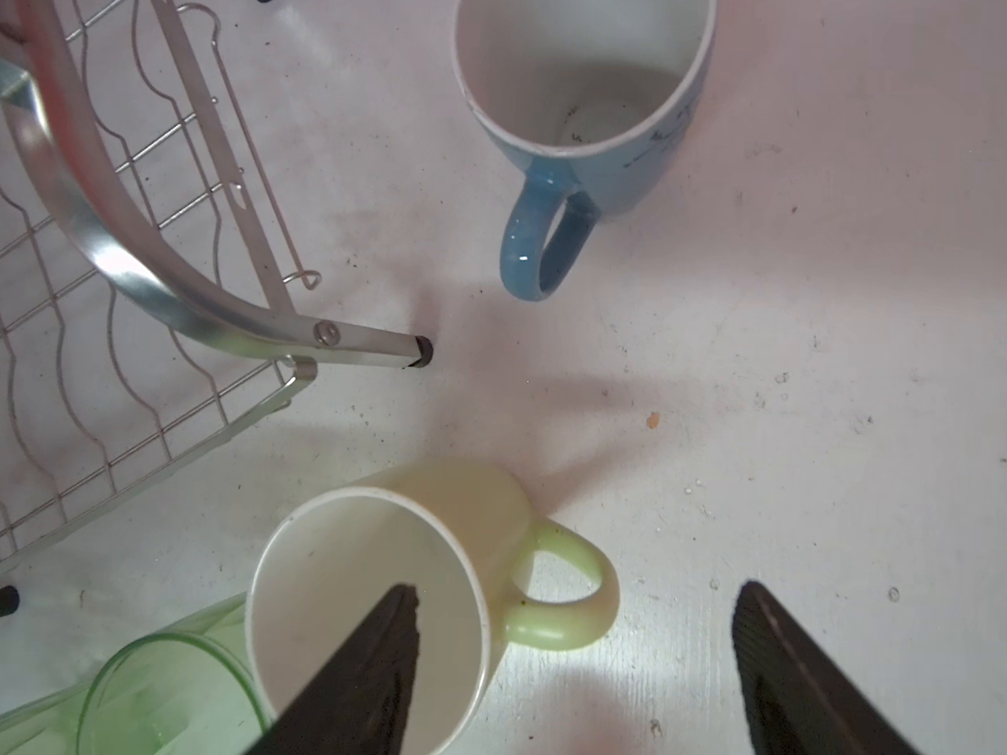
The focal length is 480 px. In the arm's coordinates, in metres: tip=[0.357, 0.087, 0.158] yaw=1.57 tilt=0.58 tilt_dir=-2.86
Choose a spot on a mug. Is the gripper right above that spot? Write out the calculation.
Mug: at (587, 1)
Where the gripper would land: (615, 472)
Offset right in the picture ≈ -0.002 m
Offset up in the picture ≈ 0.175 m
Picture right, in the arm's axes = (cos(yaw), sin(yaw)) = (cos(1.57), sin(1.57)) = (0.001, 1.000)
Picture up, in the arm's axes = (-sin(yaw), cos(yaw)) = (-1.000, 0.001)
Move = offset right * picture right + offset up * picture up = -0.002 * (0.001, 1.000) + 0.175 * (-1.000, 0.001) = (-0.175, -0.002) m
New position = tip + move = (0.357, 0.087) + (-0.175, -0.002) = (0.182, 0.085) m
Length of the move = sqrt((-0.175)^2 + (-0.002)^2) = 0.175 m
Lined up (within 0.02 m)? 0.175 >= 0.02, so no
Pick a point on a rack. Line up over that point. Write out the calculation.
Rack: at (97, 351)
Where the gripper would land: (615, 472)
Offset right in the picture ≈ -0.318 m
Offset up in the picture ≈ 0.062 m
Picture right, in the arm's axes = (cos(yaw), sin(yaw)) = (cos(1.57), sin(1.57)) = (0.001, 1.000)
Picture up, in the arm's axes = (-sin(yaw), cos(yaw)) = (-1.000, 0.001)
Move = offset right * picture right + offset up * picture up = -0.318 * (0.001, 1.000) + 0.062 * (-1.000, 0.001) = (-0.062, -0.318) m
New position = tip + move = (0.357, 0.087) + (-0.062, -0.318) = (0.295, -0.231) m
Length of the move = sqrt((-0.062)^2 + (-0.318)^2) = 0.324 m
Lined up to begin with (within 0.02 m)? 0.324 >= 0.02, so no
